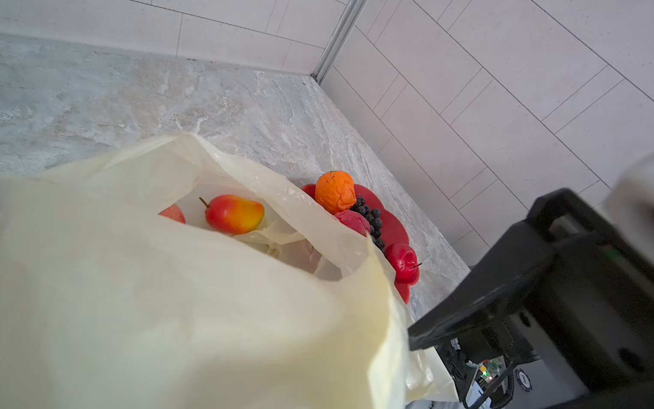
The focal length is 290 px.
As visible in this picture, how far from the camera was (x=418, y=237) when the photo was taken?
68.8cm

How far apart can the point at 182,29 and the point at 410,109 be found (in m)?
0.594

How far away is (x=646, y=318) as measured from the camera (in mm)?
102

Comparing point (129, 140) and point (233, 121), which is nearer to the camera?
point (129, 140)

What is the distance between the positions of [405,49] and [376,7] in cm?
14.9

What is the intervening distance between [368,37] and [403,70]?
0.496 feet

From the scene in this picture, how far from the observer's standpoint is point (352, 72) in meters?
0.927

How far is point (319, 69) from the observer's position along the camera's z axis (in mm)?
970

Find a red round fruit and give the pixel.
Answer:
(404, 259)

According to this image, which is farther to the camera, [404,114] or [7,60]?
[404,114]

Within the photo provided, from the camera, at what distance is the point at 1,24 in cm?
41.9

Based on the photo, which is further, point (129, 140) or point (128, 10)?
point (128, 10)

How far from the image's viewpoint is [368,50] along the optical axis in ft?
2.892

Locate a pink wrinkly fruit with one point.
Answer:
(352, 222)

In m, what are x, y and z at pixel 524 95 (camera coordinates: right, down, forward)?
(0.445, -0.229, 0.675)

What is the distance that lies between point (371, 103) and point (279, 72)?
289mm

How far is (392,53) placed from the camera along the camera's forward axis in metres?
0.840

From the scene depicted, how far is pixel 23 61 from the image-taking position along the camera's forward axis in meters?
0.394

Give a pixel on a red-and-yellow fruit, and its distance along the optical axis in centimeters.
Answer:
(234, 214), 38.7 centimeters

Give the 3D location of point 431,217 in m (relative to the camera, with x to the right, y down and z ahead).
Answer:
(0.303, 0.039, 0.852)
